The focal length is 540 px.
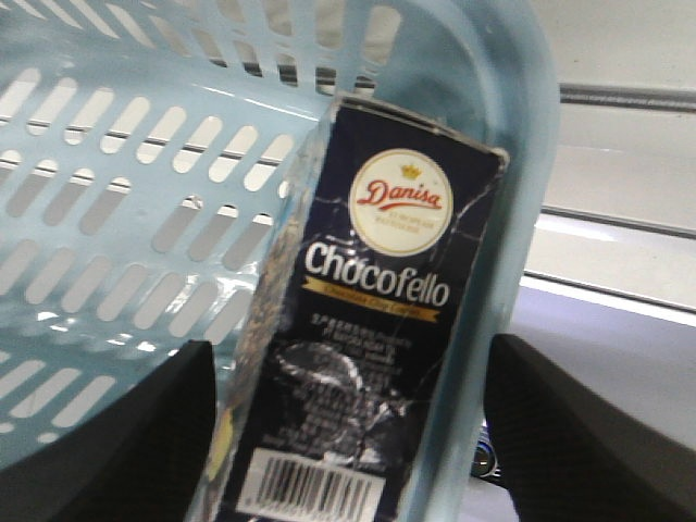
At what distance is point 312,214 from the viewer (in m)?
0.120

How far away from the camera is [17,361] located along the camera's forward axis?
0.827 feet

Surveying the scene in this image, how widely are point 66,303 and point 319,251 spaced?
205 mm

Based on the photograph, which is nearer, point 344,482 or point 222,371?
point 344,482

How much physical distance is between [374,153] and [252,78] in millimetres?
144

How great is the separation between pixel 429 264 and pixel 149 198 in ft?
0.604

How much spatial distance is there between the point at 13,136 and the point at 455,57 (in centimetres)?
22.8

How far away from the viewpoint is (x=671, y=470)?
69 mm

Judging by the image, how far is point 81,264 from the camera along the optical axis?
26.9cm

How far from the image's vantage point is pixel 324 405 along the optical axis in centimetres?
12.2

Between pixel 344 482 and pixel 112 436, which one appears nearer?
pixel 112 436

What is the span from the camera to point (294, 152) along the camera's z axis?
256mm

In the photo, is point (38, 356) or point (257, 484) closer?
point (257, 484)

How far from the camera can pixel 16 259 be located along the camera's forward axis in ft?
0.889

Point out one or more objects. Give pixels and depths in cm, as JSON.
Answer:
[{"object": "cookie box", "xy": [370, 326], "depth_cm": 12.1}]

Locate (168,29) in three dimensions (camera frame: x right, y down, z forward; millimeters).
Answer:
(-73, -89, 220)

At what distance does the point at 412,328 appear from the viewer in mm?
123

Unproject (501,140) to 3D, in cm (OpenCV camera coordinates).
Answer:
(3.9, -2.7, 13.6)
